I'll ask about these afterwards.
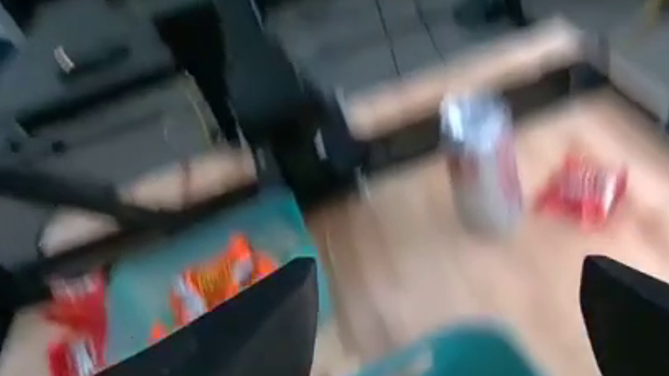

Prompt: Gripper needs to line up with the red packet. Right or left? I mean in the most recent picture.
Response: Right

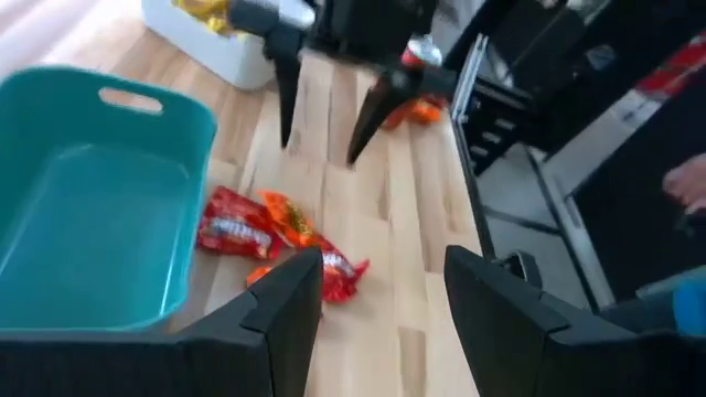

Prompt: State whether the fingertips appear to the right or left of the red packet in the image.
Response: Right

